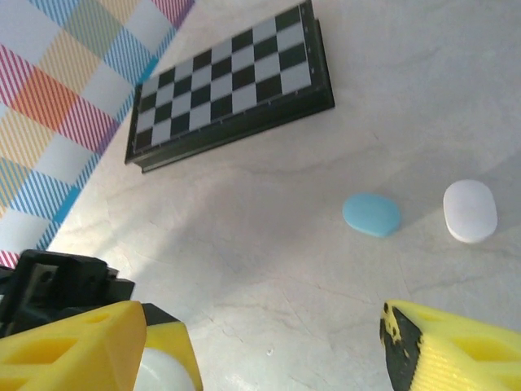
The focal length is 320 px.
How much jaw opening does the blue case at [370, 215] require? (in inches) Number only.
2.4
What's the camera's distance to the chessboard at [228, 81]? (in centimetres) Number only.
49.6
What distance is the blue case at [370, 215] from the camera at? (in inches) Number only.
13.3
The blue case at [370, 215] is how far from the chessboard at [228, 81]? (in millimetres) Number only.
303
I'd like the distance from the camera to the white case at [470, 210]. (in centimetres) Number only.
29.5
